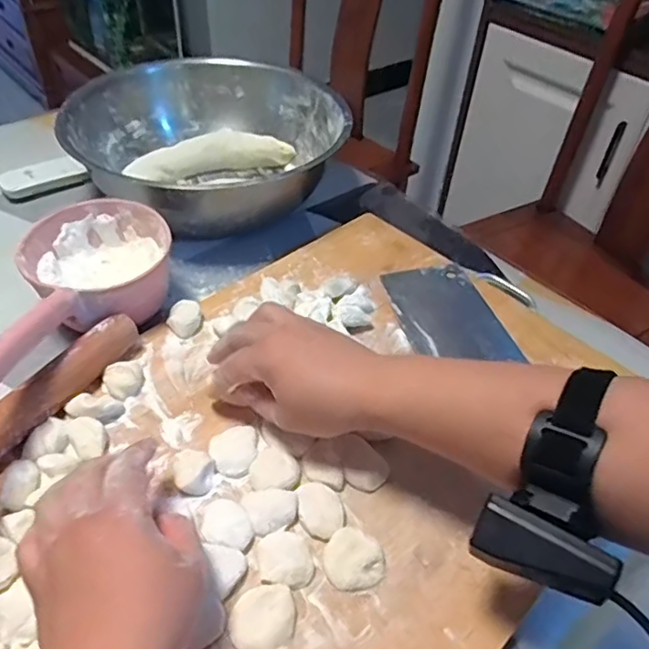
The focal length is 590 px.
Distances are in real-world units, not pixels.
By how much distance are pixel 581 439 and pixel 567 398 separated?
0.025m

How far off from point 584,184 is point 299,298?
1037mm

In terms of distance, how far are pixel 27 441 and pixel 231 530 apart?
0.157m

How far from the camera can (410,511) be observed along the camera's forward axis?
1.321 feet

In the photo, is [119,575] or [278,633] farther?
[278,633]

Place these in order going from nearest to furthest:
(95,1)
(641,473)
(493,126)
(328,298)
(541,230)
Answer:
(641,473) < (328,298) < (541,230) < (493,126) < (95,1)

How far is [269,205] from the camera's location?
0.621 meters

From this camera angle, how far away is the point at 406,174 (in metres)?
1.449

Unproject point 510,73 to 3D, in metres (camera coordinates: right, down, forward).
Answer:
(0.423, -0.571, 1.342)

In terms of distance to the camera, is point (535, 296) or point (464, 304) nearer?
point (464, 304)

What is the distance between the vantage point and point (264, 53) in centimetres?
227.2

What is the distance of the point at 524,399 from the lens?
325mm

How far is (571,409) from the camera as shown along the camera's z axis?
306 millimetres

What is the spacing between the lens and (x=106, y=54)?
2.226 m

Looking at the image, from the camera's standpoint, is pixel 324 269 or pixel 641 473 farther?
pixel 324 269

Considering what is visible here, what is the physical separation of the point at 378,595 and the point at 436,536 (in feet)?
0.188

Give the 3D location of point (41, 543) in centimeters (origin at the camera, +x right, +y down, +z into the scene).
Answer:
(-14.9, 11.6, 31.1)

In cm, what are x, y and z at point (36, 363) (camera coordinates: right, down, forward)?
(-23.8, 3.2, 48.7)

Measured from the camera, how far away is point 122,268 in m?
0.550

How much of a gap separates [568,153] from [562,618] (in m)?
1.142

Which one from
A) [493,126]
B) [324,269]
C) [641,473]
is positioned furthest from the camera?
[493,126]

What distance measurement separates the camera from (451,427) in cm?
33.8

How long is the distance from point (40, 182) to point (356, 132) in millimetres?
996
